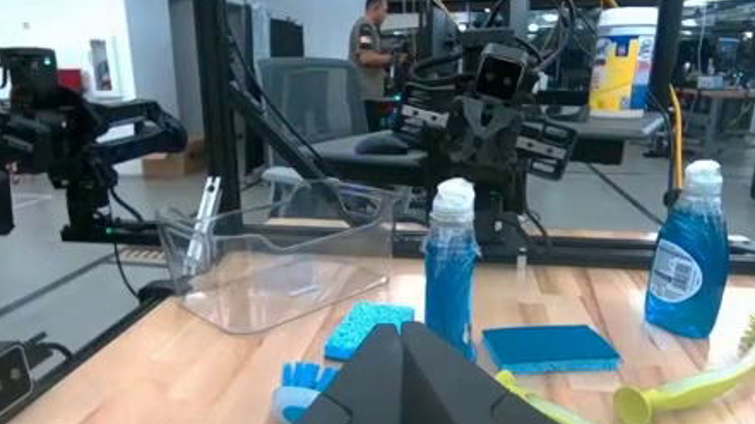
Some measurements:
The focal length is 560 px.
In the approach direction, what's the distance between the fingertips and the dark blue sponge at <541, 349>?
Estimated 33.6 centimeters.

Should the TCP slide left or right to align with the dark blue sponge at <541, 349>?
Pretty sure it's right.

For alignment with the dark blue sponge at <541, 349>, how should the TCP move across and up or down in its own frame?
Go 16.2 centimeters to the right and 20.0 centimeters down.

